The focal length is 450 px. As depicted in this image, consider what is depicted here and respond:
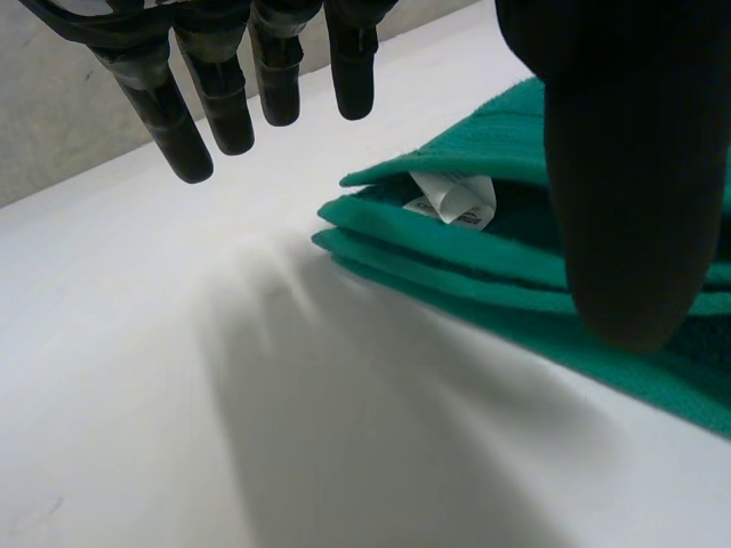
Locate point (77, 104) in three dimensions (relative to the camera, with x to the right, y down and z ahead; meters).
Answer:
(-0.370, -0.222, 0.567)

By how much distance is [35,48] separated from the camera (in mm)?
527

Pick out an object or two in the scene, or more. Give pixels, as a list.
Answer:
- white label [450, 199]

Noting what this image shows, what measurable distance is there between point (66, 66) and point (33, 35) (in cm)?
4.0

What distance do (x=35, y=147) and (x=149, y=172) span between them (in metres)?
0.166

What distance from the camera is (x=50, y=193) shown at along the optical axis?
56.5 centimetres

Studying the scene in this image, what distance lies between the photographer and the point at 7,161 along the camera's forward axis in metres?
0.560

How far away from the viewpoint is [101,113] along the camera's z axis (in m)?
0.582

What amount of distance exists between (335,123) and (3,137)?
41.2 cm

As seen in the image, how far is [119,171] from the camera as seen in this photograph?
56.2cm

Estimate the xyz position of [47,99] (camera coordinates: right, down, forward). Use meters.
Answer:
(-0.396, -0.221, 0.551)

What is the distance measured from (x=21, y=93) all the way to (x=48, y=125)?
0.042 m

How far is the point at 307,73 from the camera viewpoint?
0.670 m

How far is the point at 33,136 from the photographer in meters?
0.561

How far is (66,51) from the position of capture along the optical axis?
21.26 inches
